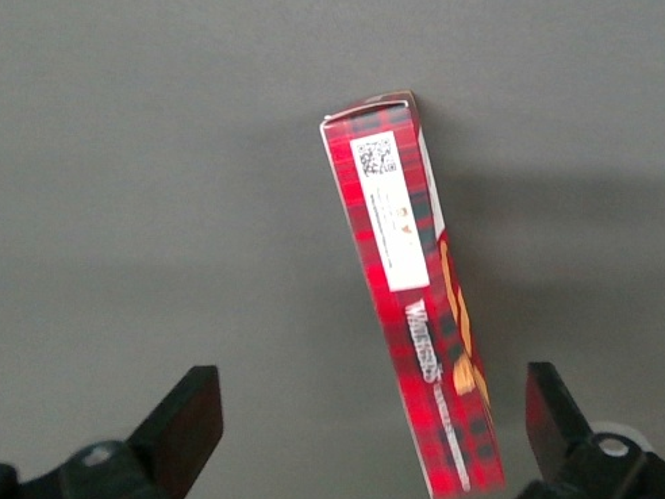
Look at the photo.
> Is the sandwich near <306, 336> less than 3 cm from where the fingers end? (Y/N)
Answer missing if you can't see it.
missing
